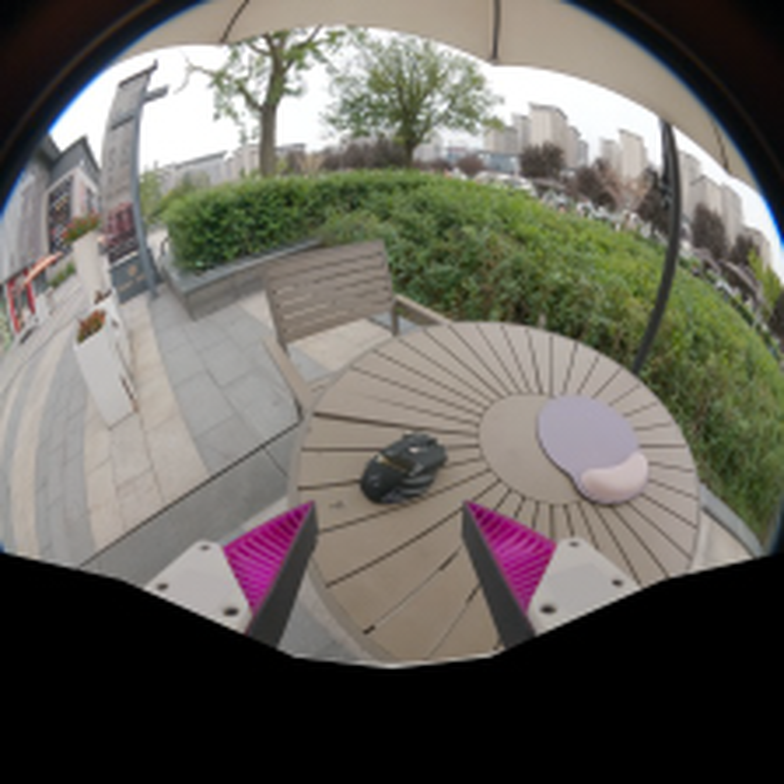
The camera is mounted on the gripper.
[request] what is distance of the mouse to the camera
A rough figure will do. Reply in plain English.
[reply] By my estimate, the mouse is 0.39 m from the camera.
[request] Let's figure out how wide the mouse is. A rough figure will do. Reply in plain English.
[reply] The real-world width of the mouse is close to 0.11 m.
